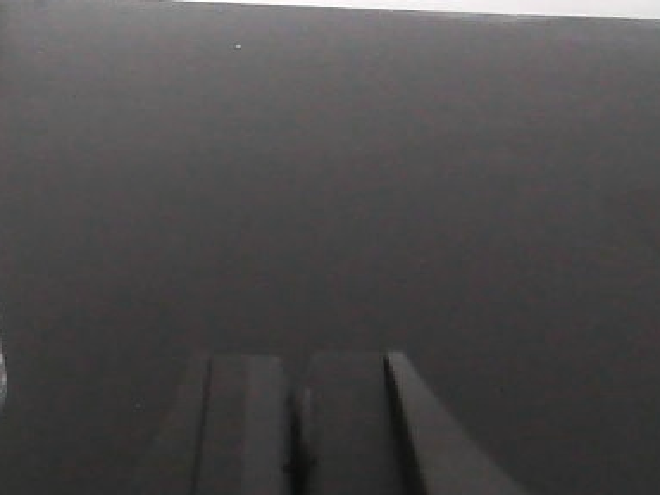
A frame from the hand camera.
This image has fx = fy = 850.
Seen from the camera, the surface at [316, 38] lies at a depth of 0.756 m.
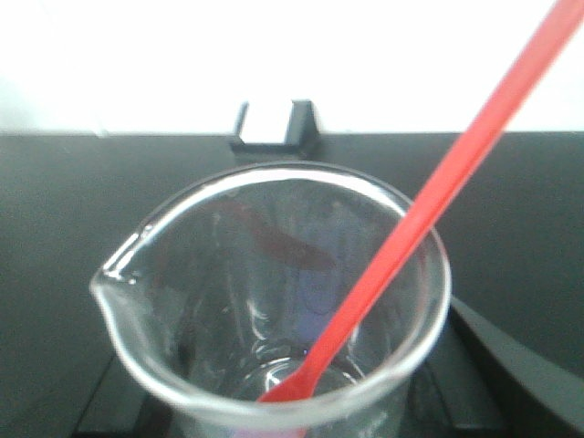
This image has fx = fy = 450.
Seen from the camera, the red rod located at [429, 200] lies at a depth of 0.085 m.
